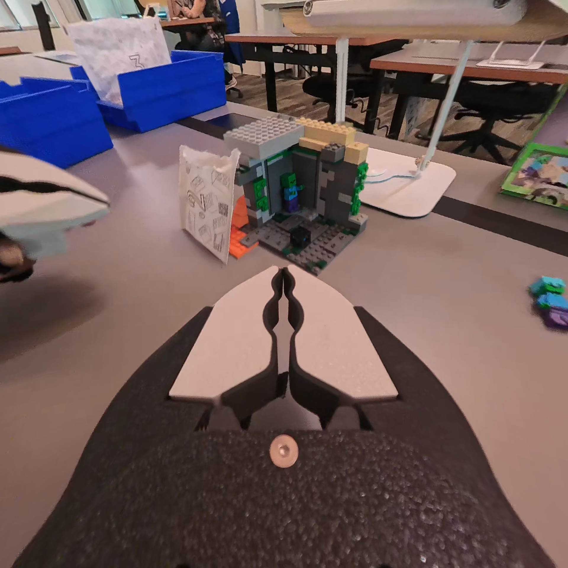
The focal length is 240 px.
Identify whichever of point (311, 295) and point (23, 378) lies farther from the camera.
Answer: Point (23, 378).
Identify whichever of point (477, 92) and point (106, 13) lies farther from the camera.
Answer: Point (106, 13).
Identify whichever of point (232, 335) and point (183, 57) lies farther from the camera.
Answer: Point (183, 57).
